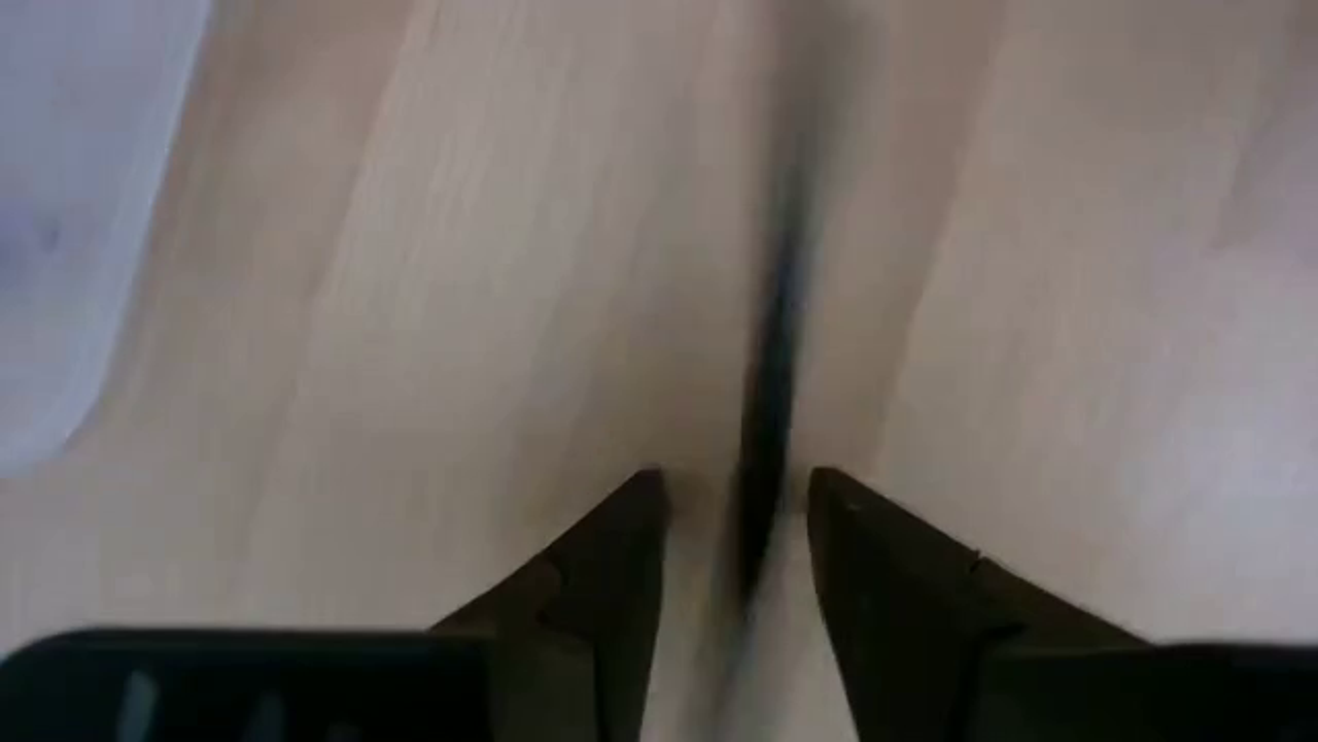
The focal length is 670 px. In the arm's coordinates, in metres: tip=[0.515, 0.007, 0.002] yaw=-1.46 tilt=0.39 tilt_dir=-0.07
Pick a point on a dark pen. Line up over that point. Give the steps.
Dark pen: at (773, 353)
Spot straight below the gripper: (726, 494)
Offset right in the picture ≈ 0.008 m
Offset up in the picture ≈ 0.022 m
Picture right, in the arm's axes = (cos(yaw), sin(yaw)) = (cos(-1.46), sin(-1.46)) = (0.111, -0.994)
Picture up, in the arm's axes = (-sin(yaw), cos(yaw)) = (0.994, 0.111)
Move = offset right × picture right + offset up × picture up = 0.008 × (0.111, -0.994) + 0.022 × (0.994, 0.111) = (0.023, -0.006) m
Goal = tip + move = (0.515, 0.007) + (0.023, -0.006) = (0.538, 0.001) m
Distance to move = √(0.023² + (-0.006)²) = 0.024 m
Lined up before the move (within 0.02 m)? 0.024 ≥ 0.02, so no
